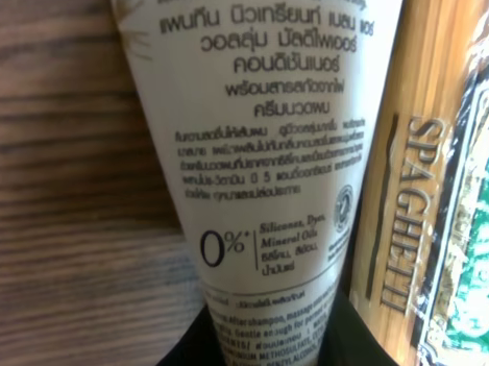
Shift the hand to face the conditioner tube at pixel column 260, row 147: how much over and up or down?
left 1 mm and up 54 mm

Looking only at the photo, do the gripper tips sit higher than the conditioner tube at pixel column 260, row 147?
no

